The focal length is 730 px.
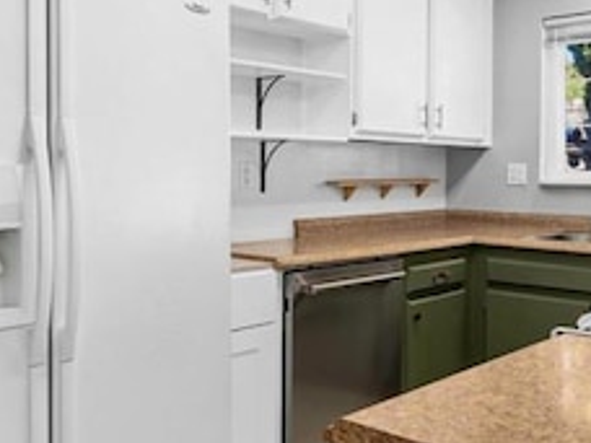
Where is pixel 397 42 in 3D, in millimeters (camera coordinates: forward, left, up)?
(3323, -494, 841)

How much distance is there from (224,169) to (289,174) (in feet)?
3.53

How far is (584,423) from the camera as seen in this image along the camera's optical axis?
82cm

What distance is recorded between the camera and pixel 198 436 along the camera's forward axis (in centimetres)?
222

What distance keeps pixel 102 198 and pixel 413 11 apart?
2.00 metres

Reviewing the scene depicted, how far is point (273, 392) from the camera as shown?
2634mm

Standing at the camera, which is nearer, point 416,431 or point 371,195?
point 416,431

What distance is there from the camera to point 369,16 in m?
3.19

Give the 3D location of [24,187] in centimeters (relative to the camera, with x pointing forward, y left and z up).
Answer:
(187, 62, 9)

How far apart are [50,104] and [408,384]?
1.82 meters

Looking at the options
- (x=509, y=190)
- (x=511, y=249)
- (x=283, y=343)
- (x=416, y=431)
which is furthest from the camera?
(x=509, y=190)

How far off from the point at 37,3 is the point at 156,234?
65 cm

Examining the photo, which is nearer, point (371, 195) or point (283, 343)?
point (283, 343)

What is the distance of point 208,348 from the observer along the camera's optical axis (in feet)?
7.31

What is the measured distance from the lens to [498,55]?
3861 mm

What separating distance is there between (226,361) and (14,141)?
871 mm

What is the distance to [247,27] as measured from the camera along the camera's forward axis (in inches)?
118

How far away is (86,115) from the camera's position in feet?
6.37

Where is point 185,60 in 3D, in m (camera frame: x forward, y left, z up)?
(2.12, 0.29, 0.46)

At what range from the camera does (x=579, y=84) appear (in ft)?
11.9

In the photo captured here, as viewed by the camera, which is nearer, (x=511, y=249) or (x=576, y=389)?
(x=576, y=389)

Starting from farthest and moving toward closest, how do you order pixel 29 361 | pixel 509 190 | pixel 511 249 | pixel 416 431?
pixel 509 190 → pixel 511 249 → pixel 29 361 → pixel 416 431

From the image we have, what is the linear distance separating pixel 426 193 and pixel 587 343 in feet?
9.36
